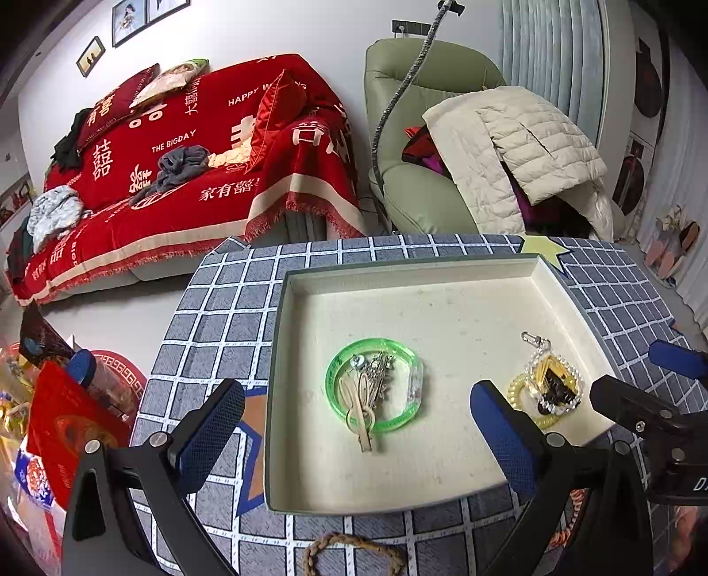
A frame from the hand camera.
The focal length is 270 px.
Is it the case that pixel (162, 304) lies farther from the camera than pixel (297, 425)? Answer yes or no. Yes
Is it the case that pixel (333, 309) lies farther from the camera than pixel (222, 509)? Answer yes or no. Yes
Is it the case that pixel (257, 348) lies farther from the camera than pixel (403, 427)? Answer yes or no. Yes
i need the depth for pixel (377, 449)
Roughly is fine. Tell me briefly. Pixel (377, 449) has a depth from the camera of 17 cm.
